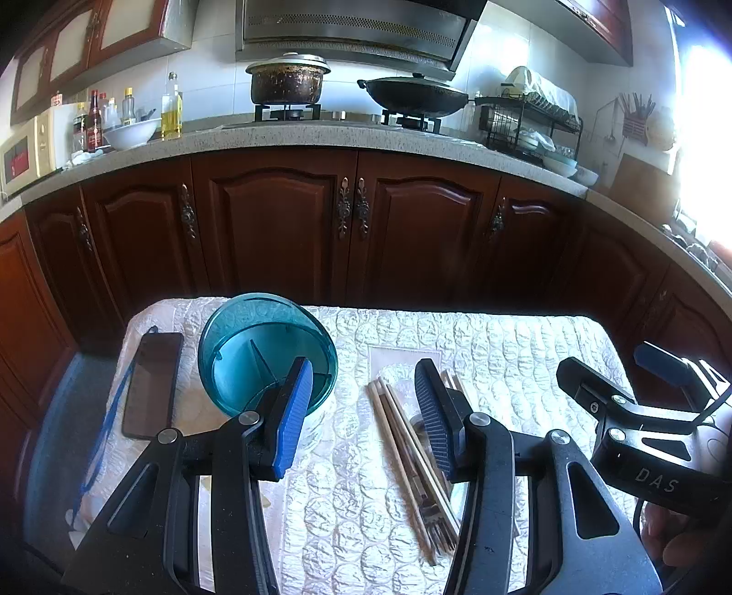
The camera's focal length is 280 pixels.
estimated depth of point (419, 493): 234 mm
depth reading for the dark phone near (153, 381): 274 mm
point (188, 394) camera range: 286 mm
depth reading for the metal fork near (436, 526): 203 mm
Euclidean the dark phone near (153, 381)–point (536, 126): 1622 mm
